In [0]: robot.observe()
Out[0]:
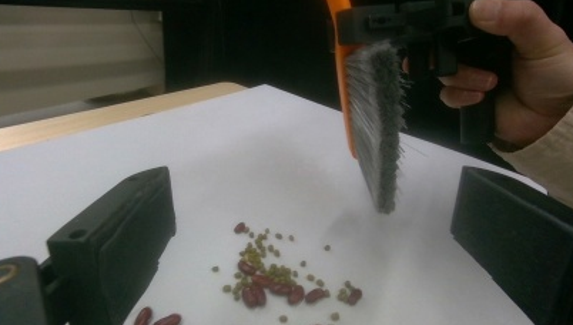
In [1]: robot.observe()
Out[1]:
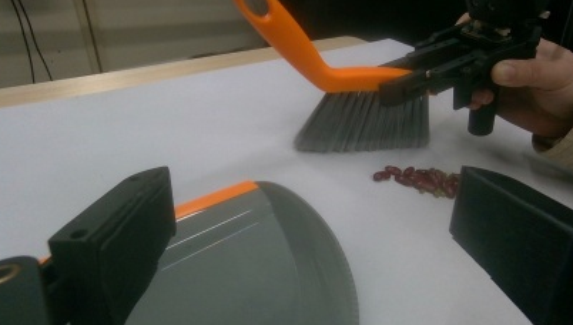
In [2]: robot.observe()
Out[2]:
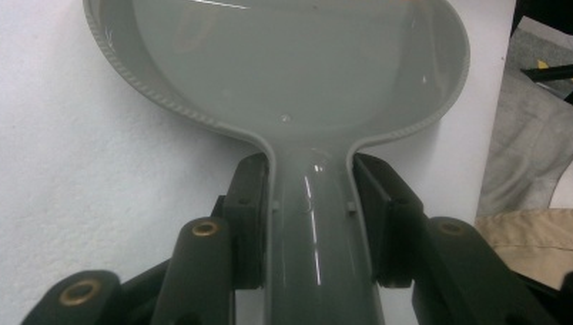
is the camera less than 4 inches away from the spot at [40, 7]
No.
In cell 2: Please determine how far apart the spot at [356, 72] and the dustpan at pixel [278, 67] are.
1.7 inches.
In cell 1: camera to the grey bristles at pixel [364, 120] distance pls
12.9 inches.
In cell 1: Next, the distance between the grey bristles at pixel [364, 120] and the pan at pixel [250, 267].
8.2 inches.
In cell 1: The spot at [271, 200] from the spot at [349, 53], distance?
16.6 inches.
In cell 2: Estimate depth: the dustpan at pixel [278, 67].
6.5 inches.
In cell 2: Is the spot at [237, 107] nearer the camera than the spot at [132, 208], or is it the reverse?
The spot at [132, 208].
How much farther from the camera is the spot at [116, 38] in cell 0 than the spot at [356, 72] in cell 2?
47.3 inches.
